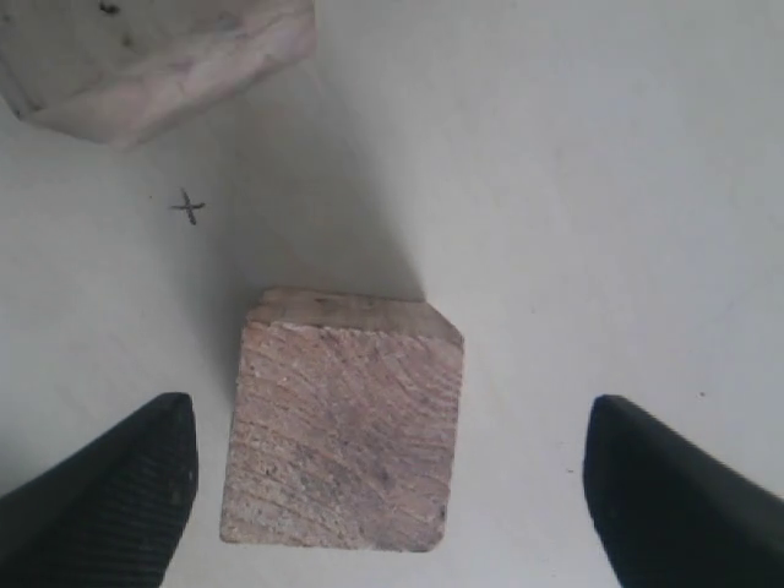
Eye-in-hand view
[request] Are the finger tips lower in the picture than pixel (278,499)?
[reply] no
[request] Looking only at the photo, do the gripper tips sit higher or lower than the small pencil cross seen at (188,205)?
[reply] lower
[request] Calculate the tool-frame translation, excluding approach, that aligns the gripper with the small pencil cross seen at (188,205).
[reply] 6 cm left; 3 cm up
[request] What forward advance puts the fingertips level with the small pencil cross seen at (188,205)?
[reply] 7 cm
